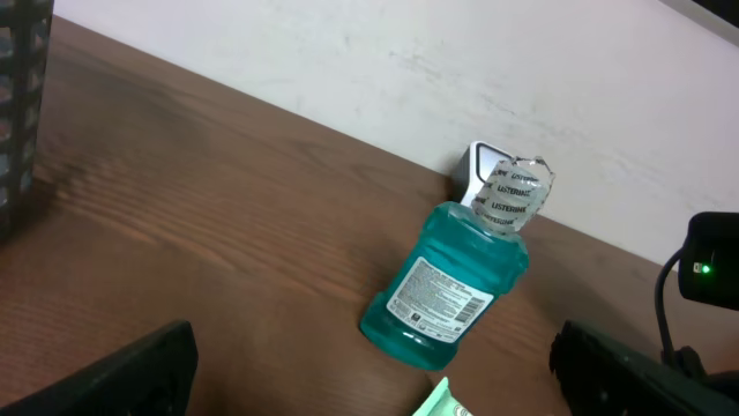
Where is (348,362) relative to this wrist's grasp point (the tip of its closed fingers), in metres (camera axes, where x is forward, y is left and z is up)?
(0.185, 0.017, -0.081)

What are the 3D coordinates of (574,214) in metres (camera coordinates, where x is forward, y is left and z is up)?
(0.692, -0.374, -0.010)

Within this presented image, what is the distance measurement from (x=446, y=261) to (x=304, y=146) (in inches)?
13.10

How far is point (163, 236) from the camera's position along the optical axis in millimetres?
301

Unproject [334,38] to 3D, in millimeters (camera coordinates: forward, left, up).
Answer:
(539, 55, 245)

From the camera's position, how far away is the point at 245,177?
408mm

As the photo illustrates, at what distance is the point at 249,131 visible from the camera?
49.3 cm

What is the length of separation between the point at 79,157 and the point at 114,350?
201 millimetres

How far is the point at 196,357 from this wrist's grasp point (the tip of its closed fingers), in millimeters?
45

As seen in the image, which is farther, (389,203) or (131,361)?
(389,203)

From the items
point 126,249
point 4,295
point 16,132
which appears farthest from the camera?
point 126,249

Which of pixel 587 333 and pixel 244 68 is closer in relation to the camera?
pixel 587 333

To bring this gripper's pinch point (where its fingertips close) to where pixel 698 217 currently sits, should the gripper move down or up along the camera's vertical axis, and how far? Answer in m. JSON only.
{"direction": "up", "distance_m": 0.027}

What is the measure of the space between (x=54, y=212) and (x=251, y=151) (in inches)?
8.31

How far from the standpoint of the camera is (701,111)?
0.588 metres

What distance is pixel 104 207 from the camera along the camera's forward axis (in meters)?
0.300

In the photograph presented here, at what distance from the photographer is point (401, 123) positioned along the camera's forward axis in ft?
1.982

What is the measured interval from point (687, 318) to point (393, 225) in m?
0.530

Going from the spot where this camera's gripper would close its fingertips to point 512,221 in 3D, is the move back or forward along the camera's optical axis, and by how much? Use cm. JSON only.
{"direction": "forward", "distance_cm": 13.5}

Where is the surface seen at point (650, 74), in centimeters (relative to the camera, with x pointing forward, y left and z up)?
(55.9, -41.9, 20.3)

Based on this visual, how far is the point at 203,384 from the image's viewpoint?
226 mm

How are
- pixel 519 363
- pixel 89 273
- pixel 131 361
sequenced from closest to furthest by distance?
pixel 131 361
pixel 89 273
pixel 519 363

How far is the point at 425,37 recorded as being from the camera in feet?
1.759

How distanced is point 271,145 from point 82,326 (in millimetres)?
308

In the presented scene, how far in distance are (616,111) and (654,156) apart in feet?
0.391

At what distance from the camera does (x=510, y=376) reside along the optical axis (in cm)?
33.8

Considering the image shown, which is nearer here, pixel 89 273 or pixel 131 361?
pixel 131 361
